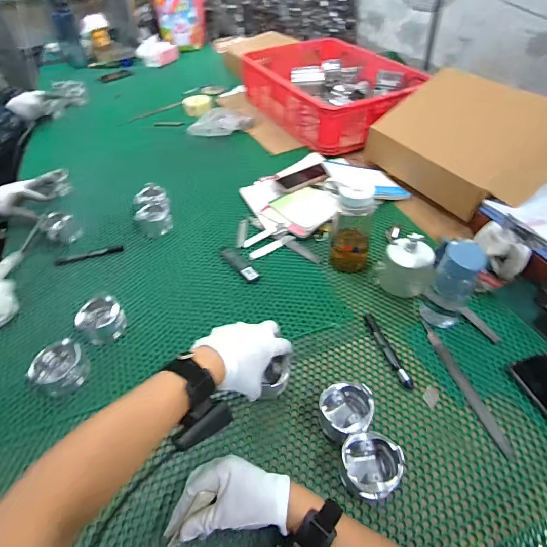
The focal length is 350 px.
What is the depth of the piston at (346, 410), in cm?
50.8
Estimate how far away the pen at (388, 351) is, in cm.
59.9
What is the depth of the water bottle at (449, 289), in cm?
59.2
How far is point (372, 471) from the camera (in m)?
0.431
